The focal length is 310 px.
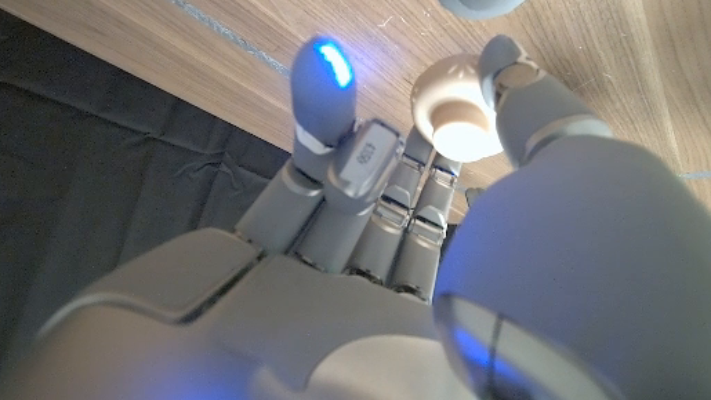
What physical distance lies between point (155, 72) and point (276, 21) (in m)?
0.289

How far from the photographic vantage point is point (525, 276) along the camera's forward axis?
4.3 centimetres

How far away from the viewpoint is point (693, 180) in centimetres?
40.7

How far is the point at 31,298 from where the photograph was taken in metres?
0.485

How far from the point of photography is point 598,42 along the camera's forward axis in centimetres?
25.5

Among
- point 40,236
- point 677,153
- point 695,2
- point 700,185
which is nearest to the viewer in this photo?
point 695,2

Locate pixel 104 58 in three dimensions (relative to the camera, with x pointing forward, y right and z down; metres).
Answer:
(0.516, -0.388, -0.204)

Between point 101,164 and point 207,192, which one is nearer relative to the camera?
point 101,164

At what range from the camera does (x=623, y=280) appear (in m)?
0.038

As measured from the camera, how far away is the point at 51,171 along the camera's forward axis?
0.503m

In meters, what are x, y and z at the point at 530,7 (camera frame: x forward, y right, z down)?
(0.245, 0.148, -0.149)

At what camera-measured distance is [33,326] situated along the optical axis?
0.486 m

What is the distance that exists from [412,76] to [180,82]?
38.9 cm

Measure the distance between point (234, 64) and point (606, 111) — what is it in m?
0.474

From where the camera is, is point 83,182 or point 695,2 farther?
point 83,182

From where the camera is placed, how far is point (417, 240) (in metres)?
0.122

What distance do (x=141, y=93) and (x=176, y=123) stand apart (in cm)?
6.5

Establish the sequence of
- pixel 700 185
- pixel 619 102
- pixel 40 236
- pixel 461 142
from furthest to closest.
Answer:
pixel 40 236
pixel 700 185
pixel 619 102
pixel 461 142

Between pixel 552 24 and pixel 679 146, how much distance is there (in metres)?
0.269

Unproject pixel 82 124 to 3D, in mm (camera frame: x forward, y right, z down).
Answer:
(522, -426, -109)

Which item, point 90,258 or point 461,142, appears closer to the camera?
point 461,142

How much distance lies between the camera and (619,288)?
38mm

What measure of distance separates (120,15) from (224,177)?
28.3 cm
